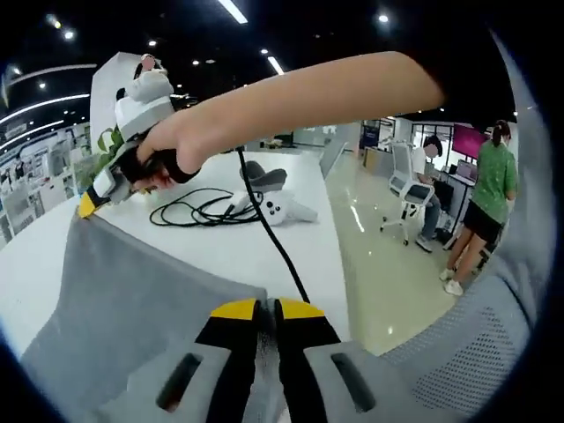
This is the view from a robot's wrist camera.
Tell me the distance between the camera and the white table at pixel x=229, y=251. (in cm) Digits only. 33
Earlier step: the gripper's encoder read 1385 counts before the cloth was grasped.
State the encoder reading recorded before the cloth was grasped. 1385 counts
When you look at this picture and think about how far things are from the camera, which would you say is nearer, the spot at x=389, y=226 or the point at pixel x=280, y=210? point at pixel x=280, y=210
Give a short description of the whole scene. A wide-angle view shows a white table in a large, bright indoor space, with a grey cloth, a black cable and a bare arm reaching across a handheld device. Black and yellow gripper fingers are at the bottom. To the right, one person sits near a desk and another stands in a green top.
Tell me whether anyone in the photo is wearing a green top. Yes, someone is.
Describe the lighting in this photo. Bright overhead indoor lighting
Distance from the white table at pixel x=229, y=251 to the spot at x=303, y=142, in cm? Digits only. 660
